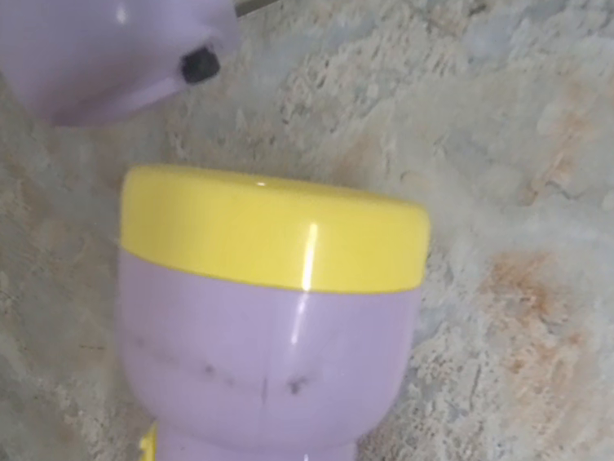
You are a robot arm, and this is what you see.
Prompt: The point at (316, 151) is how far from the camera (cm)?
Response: 10.5

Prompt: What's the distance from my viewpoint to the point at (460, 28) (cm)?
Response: 10.0

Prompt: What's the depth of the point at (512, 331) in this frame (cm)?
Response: 10.0

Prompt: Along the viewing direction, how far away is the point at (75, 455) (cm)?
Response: 11.6

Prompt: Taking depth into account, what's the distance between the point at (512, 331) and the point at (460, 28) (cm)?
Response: 5.0

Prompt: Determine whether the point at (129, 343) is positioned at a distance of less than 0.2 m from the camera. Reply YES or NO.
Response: YES

